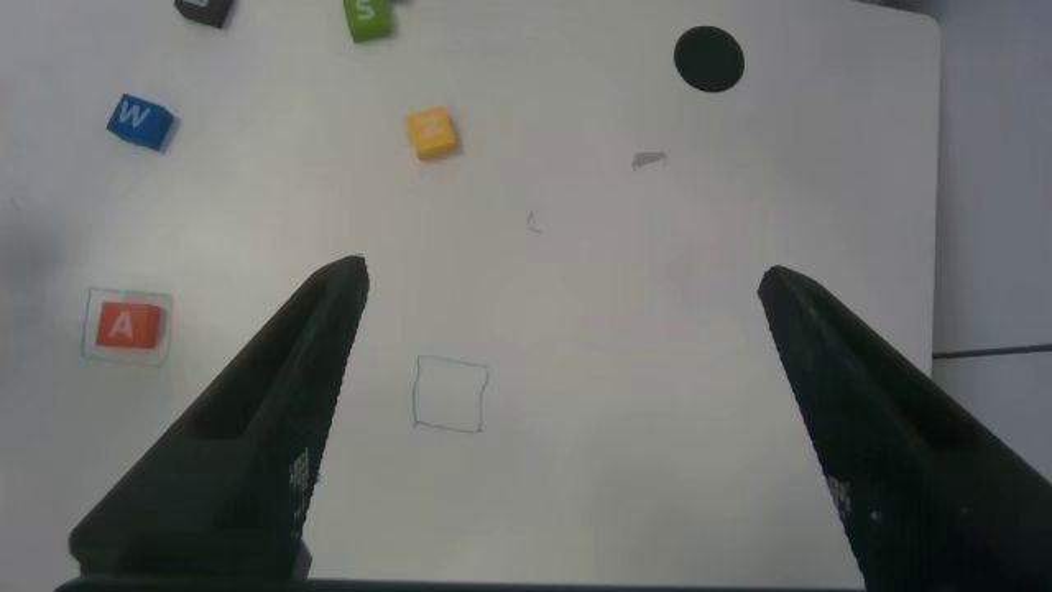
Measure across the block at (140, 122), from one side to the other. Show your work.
Actual size ≈ 3.0 cm
Opposite edges: (132, 141), (149, 102)
Size in pixels = √((149 − 132)² + (141 − 102)²) = 43 px
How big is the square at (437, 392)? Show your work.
Actual size ≈ 5.0 cm
Opposite edges: (413, 389), (483, 399)
Size in pixels = √((483 − 413)² + (399 − 389)²) = 71 px
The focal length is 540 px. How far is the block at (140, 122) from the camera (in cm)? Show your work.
Distance from the camera = focal length × actual size / size in pixels = 540 × 3.0 / 43 = 37.7 cm
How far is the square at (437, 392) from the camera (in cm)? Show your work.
Distance from the camera = focal length × actual size / size in pixels = 540 × 5.0 / 71 = 38.0 cm
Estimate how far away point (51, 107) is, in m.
0.38
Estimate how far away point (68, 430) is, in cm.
35.3
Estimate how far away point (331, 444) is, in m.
0.37
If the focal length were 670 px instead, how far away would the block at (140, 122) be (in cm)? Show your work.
Distance from the camera = focal length × actual size / size in pixels = 670 × 3.0 / 43 = 46.7 cm
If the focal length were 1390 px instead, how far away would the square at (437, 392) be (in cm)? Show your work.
Distance from the camera = focal length × actual size / size in pixels = 1390 × 5.0 / 71 = 97.9 cm
